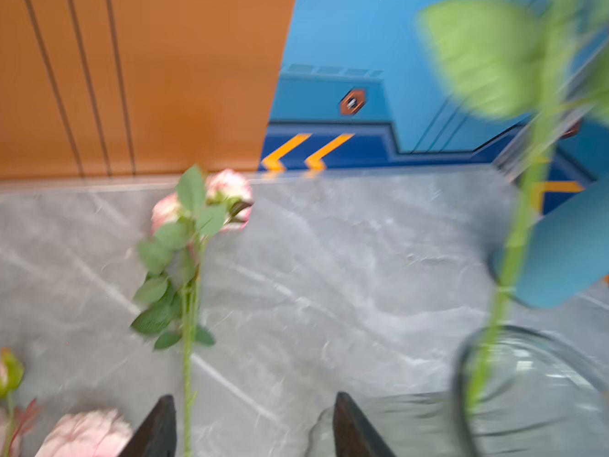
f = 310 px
Measured from the camera, the spot at (221,116) is 436mm away.
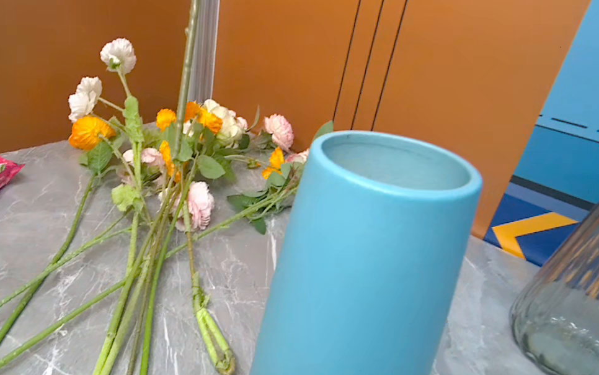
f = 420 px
Measured from the camera, the spot at (554,185) is 613mm away.
